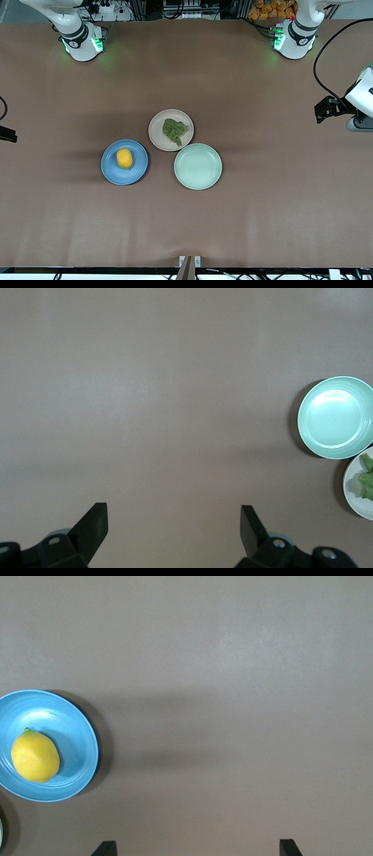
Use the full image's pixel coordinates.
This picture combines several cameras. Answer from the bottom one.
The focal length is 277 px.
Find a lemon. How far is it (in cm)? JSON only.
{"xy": [35, 756], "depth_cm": 43.2}
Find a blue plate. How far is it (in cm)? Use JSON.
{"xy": [75, 737], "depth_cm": 48.0}
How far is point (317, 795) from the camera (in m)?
0.531
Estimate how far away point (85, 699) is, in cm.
47.4
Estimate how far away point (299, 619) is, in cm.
45.7
